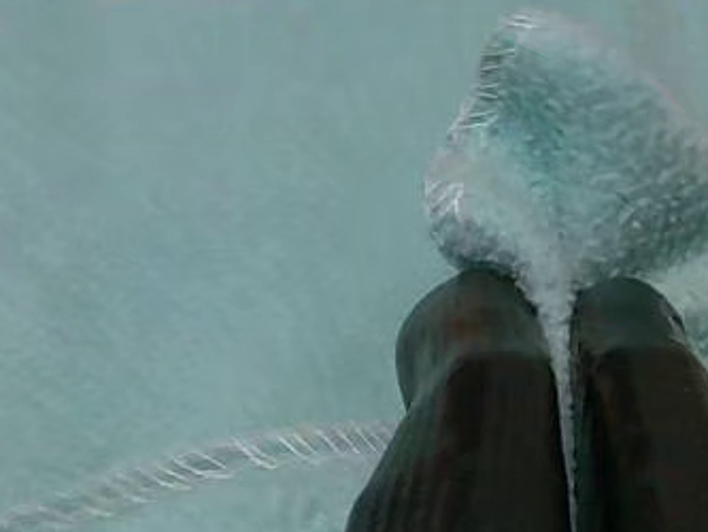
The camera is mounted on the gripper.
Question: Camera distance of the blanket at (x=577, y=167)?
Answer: 102 millimeters

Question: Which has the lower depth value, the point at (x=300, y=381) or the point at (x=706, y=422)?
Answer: the point at (x=706, y=422)

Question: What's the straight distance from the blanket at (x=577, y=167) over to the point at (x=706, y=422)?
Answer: 45 millimeters

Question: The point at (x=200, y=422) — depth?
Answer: 107 millimeters

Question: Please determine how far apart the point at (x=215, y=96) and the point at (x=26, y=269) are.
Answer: 39 millimeters

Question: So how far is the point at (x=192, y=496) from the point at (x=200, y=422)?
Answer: 9 millimeters

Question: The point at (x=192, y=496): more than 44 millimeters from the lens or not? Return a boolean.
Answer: true

